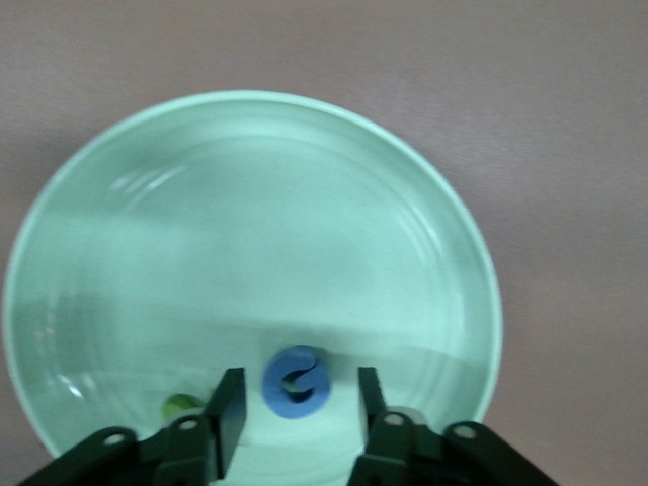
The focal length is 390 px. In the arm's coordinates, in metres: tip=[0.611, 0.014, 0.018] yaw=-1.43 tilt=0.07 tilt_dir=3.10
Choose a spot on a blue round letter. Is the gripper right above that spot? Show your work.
Blue round letter: at (298, 383)
Where the gripper would land: (302, 371)
Error right in the picture ≈ -0.002 m
Error up in the picture ≈ -0.006 m
Picture right, in the arm's axes = (cos(yaw), sin(yaw)) = (cos(-1.43), sin(-1.43)) = (0.140, -0.990)
Picture up, in the arm's axes = (-sin(yaw), cos(yaw)) = (0.990, 0.140)
Move = error right × picture right + error up × picture up = -0.002 × (0.140, -0.990) + (-0.006) × (0.990, 0.140) = (-0.006, 0.001) m
Target = tip + move = (0.611, 0.014) + (-0.006, 0.001) = (0.605, 0.015) m
Length of the move = √((-0.006)² + 0.001²) = 0.006 m
Lined up (within 0.02 m)? 0.006 < 0.02, so yes
